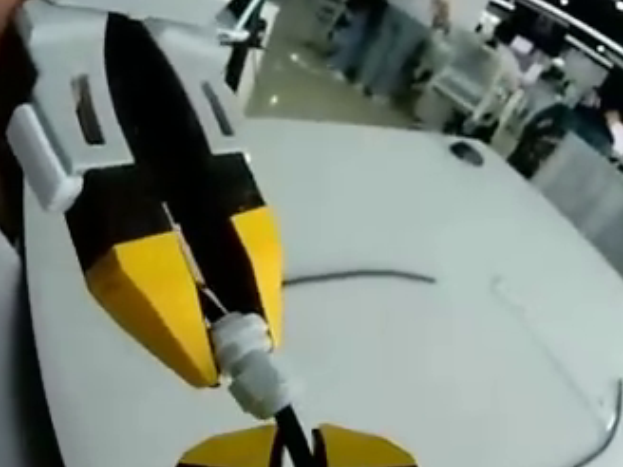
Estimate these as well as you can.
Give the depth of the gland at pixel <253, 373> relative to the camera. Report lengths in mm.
107
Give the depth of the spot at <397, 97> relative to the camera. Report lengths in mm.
3564
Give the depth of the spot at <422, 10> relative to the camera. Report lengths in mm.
3028
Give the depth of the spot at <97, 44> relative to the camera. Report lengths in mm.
103
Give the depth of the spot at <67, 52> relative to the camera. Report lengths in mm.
94
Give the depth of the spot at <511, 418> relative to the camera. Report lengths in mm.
380
